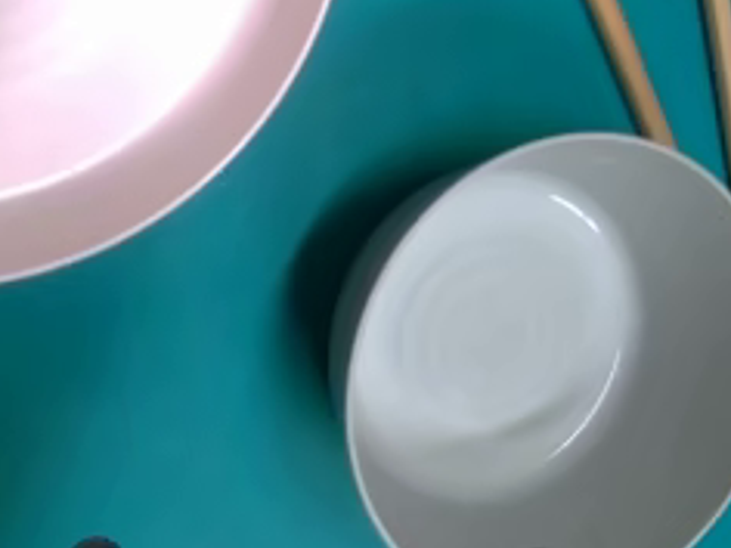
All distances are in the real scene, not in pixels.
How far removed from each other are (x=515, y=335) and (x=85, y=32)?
14.4cm

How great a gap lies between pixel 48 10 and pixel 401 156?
9.9 cm

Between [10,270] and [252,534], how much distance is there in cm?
10.4

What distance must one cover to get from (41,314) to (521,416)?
0.14m

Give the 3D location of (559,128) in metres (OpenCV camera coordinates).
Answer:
(0.054, -0.041, 0.286)

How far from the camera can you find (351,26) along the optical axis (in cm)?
26.0

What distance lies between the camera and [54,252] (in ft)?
0.74

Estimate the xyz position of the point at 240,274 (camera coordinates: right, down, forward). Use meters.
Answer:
(-0.033, 0.000, 0.263)

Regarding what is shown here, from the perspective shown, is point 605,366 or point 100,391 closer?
point 100,391

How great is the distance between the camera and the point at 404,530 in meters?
0.26

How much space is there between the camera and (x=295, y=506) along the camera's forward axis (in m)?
0.28

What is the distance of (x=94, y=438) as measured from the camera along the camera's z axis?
25.9 cm

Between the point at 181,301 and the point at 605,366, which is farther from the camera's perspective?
the point at 605,366

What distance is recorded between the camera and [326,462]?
28.3cm

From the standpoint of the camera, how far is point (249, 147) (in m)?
0.26

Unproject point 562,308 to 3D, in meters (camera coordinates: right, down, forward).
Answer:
(0.056, 0.010, 0.294)

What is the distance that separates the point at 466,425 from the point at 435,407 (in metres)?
0.01

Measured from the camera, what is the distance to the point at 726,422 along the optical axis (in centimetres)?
27.7

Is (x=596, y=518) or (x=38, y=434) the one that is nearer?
(x=38, y=434)

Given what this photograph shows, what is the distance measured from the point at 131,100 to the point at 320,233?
0.06 m

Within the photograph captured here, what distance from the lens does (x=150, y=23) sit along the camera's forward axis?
0.762ft
